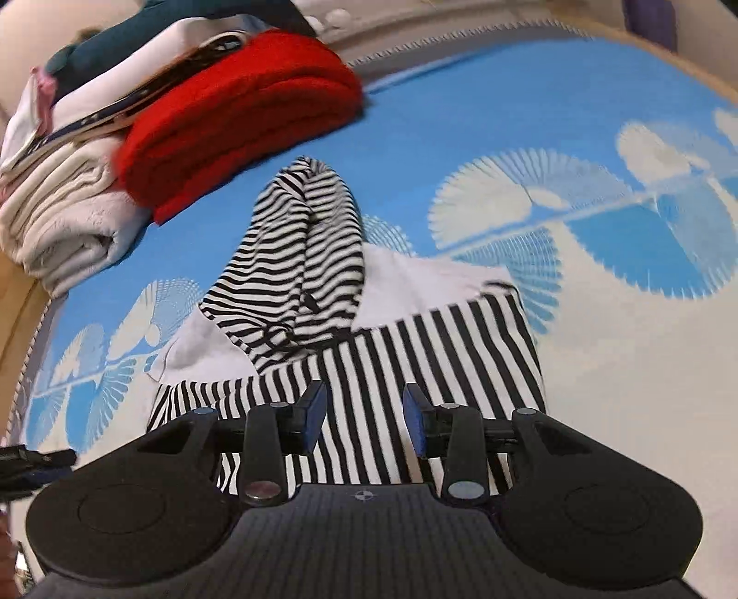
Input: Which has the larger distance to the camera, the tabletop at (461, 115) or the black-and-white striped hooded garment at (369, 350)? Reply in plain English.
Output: Of the tabletop at (461, 115) and the black-and-white striped hooded garment at (369, 350), the more remote from the camera is the tabletop.
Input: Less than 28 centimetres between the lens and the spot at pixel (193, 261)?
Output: No.
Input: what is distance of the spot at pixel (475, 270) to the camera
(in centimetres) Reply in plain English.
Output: The spot at pixel (475, 270) is at a depth of 33.7 centimetres.
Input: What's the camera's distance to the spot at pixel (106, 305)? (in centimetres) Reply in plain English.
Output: From the lens, the spot at pixel (106, 305) is about 63.4 centimetres away.
